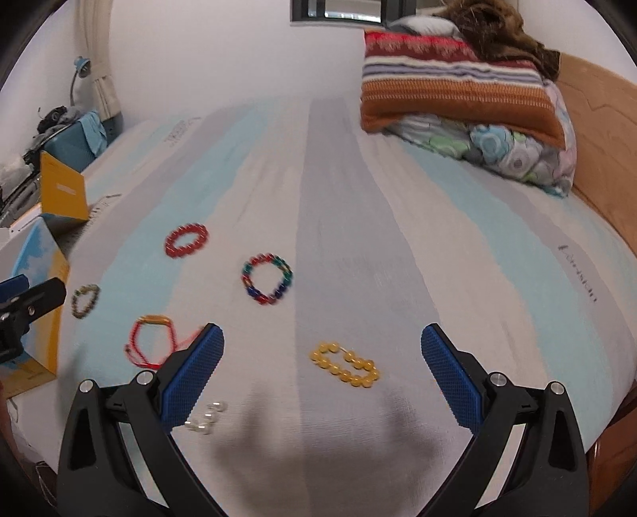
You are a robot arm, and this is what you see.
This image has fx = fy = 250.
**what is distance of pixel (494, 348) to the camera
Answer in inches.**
8.0 inches

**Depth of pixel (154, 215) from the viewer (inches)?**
14.4 inches

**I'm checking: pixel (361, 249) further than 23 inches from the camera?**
no

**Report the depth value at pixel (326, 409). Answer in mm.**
172 millimeters

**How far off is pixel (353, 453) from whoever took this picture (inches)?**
5.7 inches

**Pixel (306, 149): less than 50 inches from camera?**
yes

